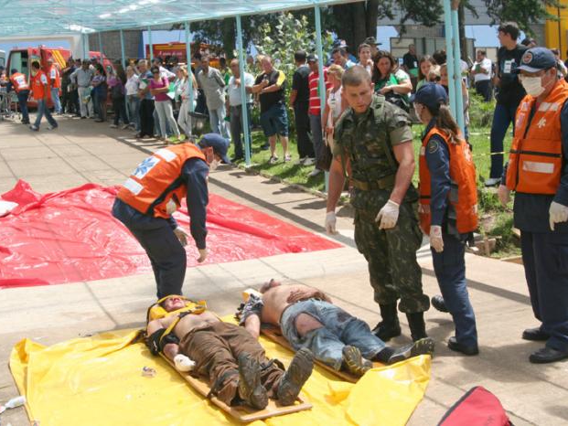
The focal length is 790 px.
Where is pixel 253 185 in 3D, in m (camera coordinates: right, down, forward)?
(-0.48, -0.44, 12.63)

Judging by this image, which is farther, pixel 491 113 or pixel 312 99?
pixel 491 113

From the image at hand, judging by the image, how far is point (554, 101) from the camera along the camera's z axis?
190 inches

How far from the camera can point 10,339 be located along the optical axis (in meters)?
6.05

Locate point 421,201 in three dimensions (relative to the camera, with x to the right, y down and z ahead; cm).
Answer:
(92, -8, 529)

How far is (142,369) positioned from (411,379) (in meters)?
1.73

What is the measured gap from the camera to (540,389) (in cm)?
448

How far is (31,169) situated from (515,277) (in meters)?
10.3

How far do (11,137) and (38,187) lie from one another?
25.8 ft

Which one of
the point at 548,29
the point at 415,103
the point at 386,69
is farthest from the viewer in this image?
the point at 548,29

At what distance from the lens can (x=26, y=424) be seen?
4.41 metres

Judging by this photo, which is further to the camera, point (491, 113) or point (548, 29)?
point (548, 29)

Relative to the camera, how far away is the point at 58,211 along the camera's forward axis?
9.51 meters

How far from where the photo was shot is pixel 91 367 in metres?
5.18

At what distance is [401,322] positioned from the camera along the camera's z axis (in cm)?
602

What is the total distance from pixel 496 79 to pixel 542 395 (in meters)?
6.86

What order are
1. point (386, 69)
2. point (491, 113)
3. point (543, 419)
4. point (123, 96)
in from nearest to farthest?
point (543, 419), point (386, 69), point (491, 113), point (123, 96)

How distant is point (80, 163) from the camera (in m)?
15.4

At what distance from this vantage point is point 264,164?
14014mm

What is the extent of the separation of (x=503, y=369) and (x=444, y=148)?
1.43m

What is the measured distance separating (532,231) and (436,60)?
6.96 m

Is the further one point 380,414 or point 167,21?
point 167,21

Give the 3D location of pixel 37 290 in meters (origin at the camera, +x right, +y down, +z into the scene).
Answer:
(-2.34, 0.73, 7.53)
